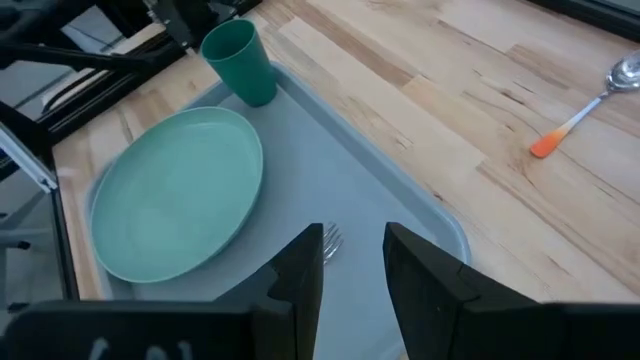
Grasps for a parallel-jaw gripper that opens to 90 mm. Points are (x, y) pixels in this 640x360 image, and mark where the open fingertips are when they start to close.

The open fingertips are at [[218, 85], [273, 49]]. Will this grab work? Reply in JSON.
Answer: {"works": true}

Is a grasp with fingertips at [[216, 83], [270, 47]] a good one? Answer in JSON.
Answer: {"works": true}

